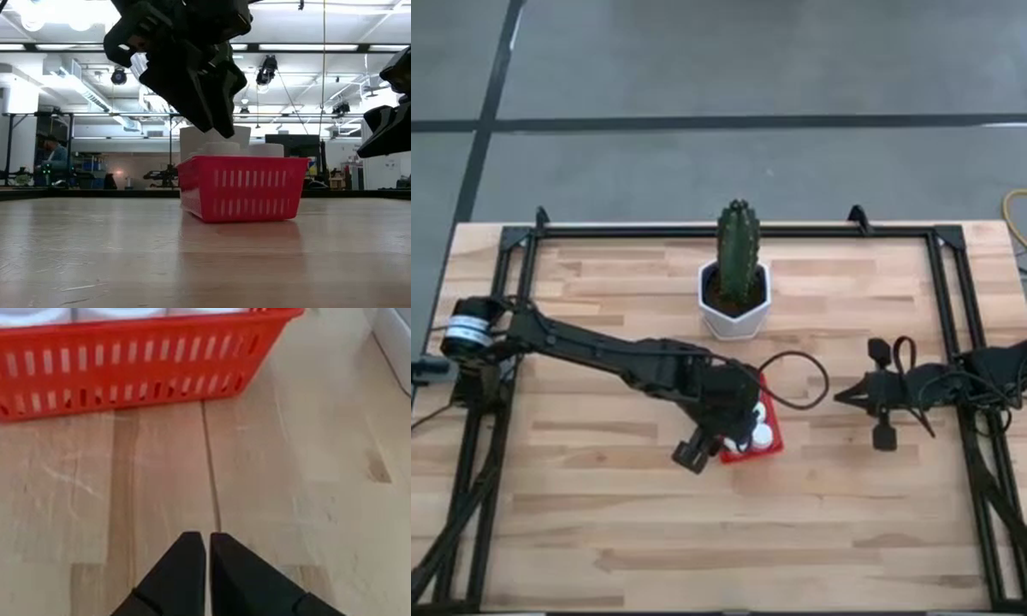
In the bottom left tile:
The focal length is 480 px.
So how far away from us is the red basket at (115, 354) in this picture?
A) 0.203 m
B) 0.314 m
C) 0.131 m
A)

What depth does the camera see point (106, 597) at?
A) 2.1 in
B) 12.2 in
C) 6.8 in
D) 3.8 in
C)

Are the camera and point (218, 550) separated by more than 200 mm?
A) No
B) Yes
A)

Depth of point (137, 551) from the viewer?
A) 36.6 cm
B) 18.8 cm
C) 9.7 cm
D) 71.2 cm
B)

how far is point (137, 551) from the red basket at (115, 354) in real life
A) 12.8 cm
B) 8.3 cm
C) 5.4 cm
B)

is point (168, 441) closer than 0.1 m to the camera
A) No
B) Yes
A)

